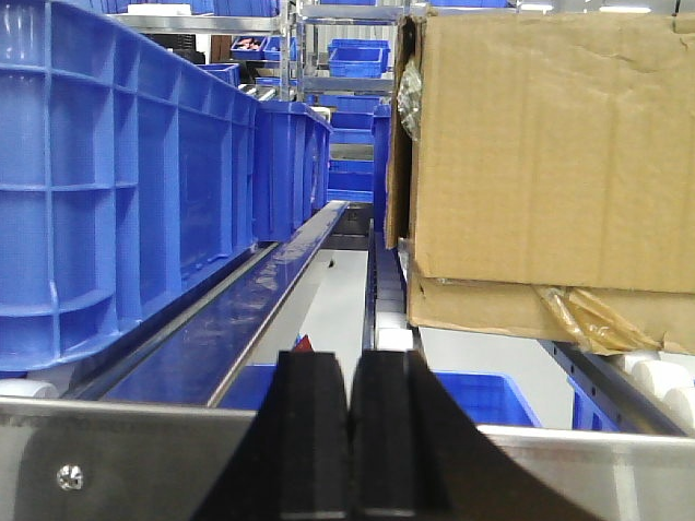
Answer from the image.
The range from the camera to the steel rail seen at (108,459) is 8 inches.
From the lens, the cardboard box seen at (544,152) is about 12 inches away.
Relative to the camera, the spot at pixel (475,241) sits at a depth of 13 inches.
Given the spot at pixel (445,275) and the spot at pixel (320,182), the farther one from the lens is the spot at pixel (320,182).
